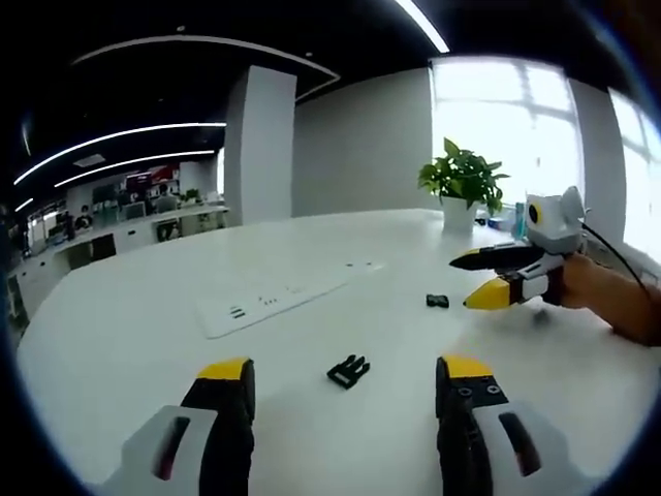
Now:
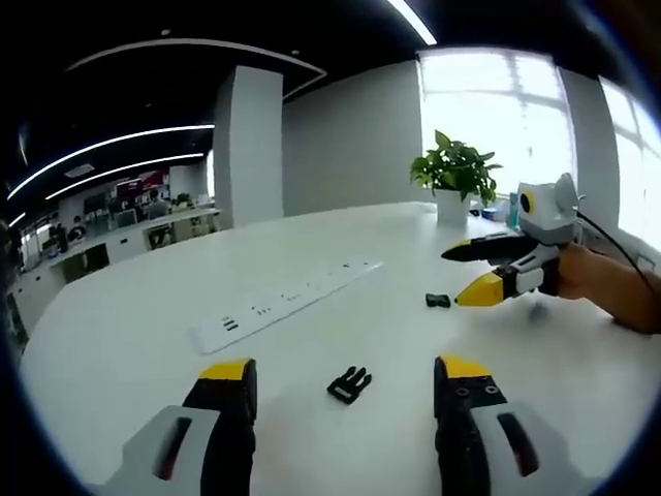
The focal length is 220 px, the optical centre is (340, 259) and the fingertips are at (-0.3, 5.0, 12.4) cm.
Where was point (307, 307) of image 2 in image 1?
[311, 301]
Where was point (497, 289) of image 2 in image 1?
[504, 294]
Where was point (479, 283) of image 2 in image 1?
[487, 287]
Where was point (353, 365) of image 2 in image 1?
[352, 354]
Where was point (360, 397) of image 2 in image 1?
[359, 383]
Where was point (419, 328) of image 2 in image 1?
[419, 325]
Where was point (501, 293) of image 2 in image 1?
[507, 298]
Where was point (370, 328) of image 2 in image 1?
[371, 322]
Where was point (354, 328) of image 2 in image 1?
[356, 321]
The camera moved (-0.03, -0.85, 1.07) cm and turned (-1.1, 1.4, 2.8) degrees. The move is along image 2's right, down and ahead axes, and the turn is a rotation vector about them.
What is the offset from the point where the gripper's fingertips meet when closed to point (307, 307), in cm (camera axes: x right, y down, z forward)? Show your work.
Match in image 1: (311, 301)
Lens distortion: small
Corrected for the turn = (311, 301) rotated by (1.1, -1.4, -2.8) degrees = (308, 298)
Disparity in y = 298 - 307 = -9 px, too small to triangulate
Depth ≈ 24.2 cm
Right of the camera = (x - centre x) × depth / focal length = (307 - 340) × 24.2 / 220 = -3.6 cm
Down from the camera = (y - centre y) × depth / focal length = (307 - 259) × 24.2 / 220 = 5.3 cm
Offset = (right, down, depth) - fingertips = (-3.6, 5.3, 24.2) - (-0.3, 5.0, 12.4) = (-3.3, 0.3, 11.8) cm
Is that point where the fingertips would close? no
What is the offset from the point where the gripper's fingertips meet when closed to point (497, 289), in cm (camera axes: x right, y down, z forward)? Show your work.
Match in image 1: (504, 294)
Lens distortion: too large to triangulate
Depth ≈ 15.9 cm
Right of the camera ≈ 14.1 cm
Down from the camera ≈ 2.7 cm
Offset = (right, down, depth) - fingertips = (14.1, 2.7, 15.9) - (-0.3, 5.0, 12.4) = (14.4, -2.3, 3.5) cm
Is that point where the fingertips would close? no
